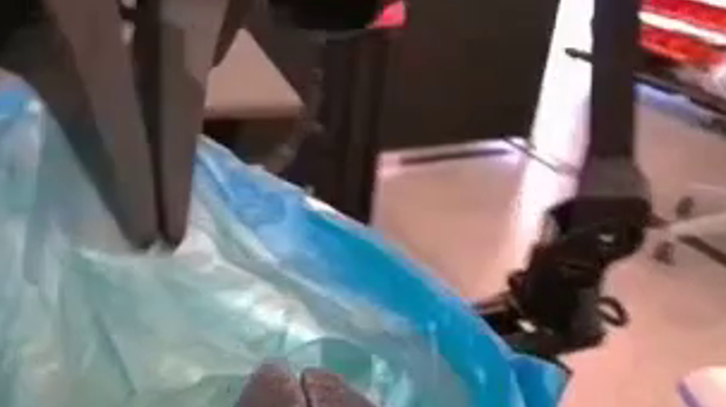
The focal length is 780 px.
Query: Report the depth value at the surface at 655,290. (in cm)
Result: Around 248 centimetres.
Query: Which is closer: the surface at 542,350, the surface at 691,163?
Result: It looks like the surface at 542,350 is nearer.
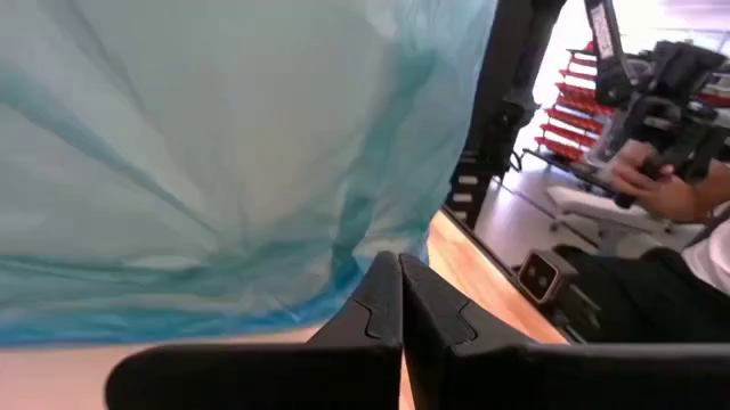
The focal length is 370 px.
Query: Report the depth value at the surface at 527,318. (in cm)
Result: Around 37 centimetres.
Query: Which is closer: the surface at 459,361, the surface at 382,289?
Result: It looks like the surface at 459,361 is nearer.
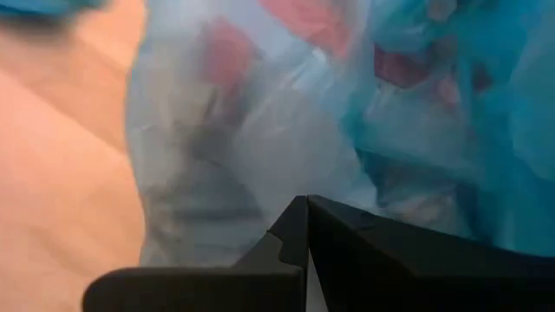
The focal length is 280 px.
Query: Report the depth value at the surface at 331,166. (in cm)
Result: Around 16 centimetres.
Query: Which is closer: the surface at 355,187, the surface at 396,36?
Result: It looks like the surface at 355,187 is nearer.
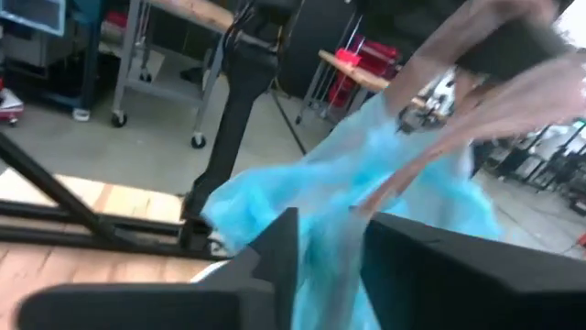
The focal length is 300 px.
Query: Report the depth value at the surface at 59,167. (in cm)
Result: Around 163 centimetres.
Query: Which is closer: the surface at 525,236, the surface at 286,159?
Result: It looks like the surface at 286,159 is nearer.
